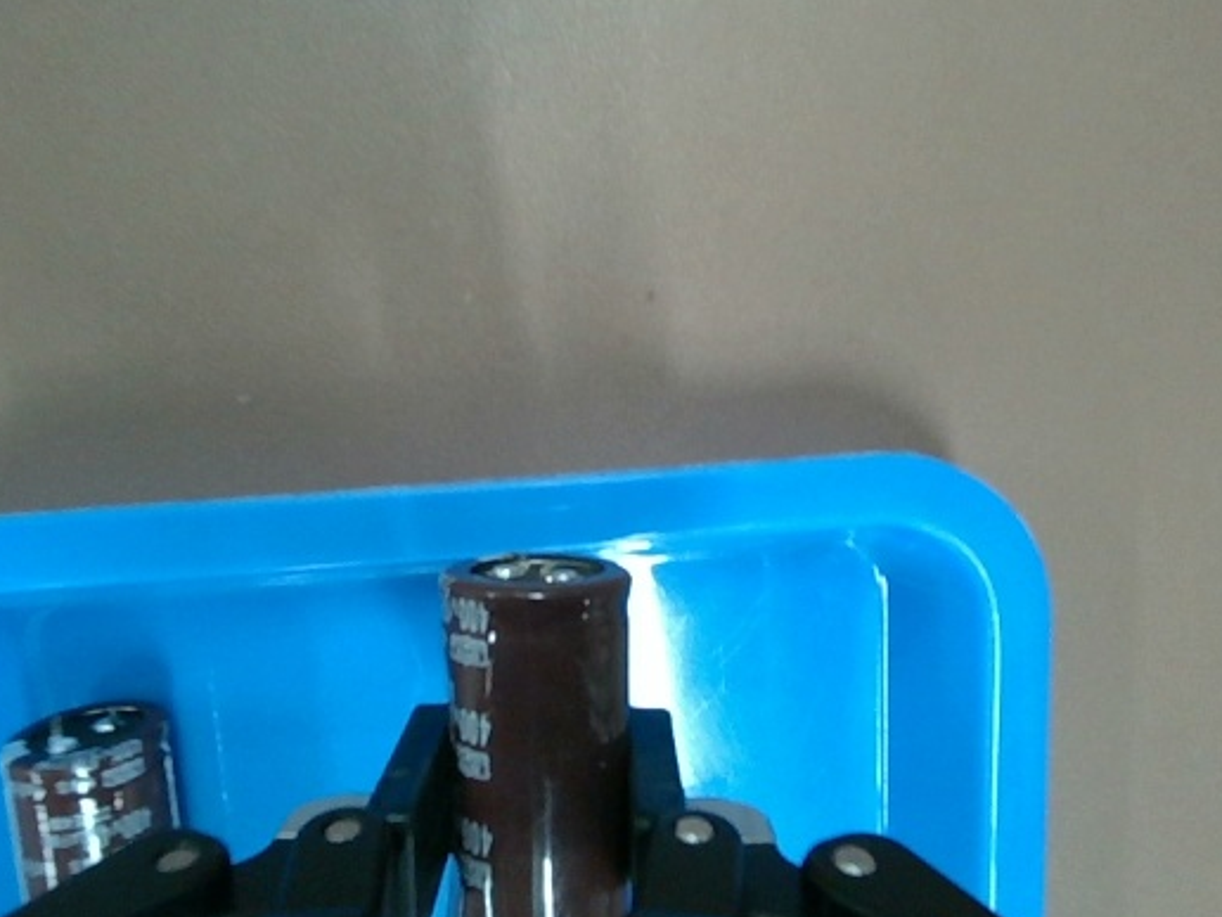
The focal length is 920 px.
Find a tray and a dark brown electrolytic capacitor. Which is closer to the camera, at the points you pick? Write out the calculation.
Tray: at (839, 614), depth ≈ 21.4 cm
Dark brown electrolytic capacitor: at (534, 619), depth ≈ 12.8 cm
Compare the depths: 12.8 < 21.4
Closer to the camera: dark brown electrolytic capacitor
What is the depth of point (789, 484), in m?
0.17
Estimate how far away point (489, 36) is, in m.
0.19
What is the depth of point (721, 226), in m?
0.20
